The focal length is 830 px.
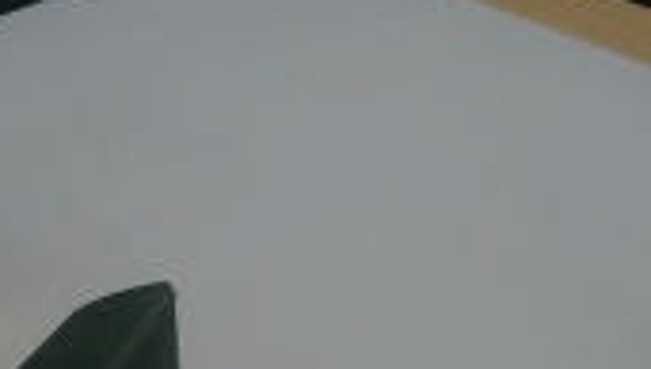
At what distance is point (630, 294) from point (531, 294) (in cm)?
3.8

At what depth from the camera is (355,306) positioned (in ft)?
1.05

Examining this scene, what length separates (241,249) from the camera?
35.6 centimetres

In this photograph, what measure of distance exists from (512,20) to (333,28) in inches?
4.26

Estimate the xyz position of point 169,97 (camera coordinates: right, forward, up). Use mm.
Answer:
(-85, 469, 47)

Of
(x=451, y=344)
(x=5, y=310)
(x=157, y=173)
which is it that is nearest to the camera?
(x=451, y=344)

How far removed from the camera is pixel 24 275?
354 mm

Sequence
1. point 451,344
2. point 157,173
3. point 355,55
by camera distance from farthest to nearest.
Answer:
point 355,55 > point 157,173 > point 451,344

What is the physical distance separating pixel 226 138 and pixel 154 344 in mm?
348

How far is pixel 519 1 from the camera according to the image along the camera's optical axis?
21.65 inches

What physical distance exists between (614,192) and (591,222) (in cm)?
2.4

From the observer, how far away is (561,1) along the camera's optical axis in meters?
0.54

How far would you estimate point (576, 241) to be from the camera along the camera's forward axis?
1.114ft

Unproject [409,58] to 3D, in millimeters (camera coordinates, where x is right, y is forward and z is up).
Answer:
(48, 480, 70)

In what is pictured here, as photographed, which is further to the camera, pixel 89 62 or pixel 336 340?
pixel 89 62

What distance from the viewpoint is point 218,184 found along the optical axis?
39.7cm

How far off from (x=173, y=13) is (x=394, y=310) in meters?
0.32

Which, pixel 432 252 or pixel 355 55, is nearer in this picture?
pixel 432 252

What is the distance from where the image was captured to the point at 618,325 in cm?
30.1

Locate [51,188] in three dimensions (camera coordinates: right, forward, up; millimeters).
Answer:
(-131, 406, -3)

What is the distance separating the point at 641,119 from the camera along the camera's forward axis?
407mm

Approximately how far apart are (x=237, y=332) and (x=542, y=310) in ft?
0.38

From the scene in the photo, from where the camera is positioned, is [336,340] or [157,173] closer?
[336,340]
